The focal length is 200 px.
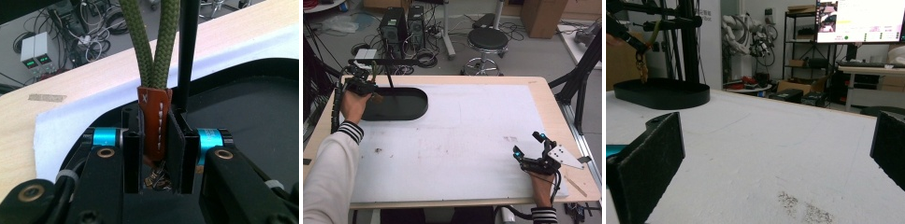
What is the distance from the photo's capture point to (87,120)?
0.837 feet

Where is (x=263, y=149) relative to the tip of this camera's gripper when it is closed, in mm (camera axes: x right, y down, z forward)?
(113, 30, 96)

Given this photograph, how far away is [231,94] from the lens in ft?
0.800

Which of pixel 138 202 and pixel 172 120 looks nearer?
pixel 172 120

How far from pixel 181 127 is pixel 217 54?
226mm

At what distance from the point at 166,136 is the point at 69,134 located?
19.0 centimetres

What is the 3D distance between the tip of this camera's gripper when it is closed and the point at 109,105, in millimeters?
160

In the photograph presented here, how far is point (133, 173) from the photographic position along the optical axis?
83 mm

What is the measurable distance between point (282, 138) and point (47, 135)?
26.7 cm

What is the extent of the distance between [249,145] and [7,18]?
0.222 meters

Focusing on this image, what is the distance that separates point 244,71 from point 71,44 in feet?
4.592

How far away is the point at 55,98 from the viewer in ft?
1.001

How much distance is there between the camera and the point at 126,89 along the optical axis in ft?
0.913

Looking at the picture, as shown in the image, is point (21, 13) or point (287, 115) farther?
point (287, 115)

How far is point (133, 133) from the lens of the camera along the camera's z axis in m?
0.081

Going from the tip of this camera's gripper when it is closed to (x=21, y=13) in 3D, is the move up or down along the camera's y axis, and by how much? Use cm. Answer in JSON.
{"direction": "up", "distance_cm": 5.0}

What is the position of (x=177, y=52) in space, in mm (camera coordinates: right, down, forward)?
(41, -90, 311)

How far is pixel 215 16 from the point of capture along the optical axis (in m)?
1.238

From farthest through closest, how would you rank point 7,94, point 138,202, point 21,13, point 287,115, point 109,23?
point 109,23, point 7,94, point 287,115, point 138,202, point 21,13

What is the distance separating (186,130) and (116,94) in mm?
205

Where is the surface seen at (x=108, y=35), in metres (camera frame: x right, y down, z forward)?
(-0.294, -0.548, 1.437)

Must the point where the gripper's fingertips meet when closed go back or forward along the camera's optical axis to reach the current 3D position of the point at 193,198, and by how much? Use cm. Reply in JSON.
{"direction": "forward", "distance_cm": 8.0}

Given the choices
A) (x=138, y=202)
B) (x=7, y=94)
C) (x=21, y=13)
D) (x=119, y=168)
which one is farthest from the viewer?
(x=7, y=94)

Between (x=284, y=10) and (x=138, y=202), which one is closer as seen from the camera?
(x=138, y=202)

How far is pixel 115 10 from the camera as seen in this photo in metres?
1.552

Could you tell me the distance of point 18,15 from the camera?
8.3 centimetres

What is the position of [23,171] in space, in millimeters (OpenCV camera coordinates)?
(-163, 77, 249)
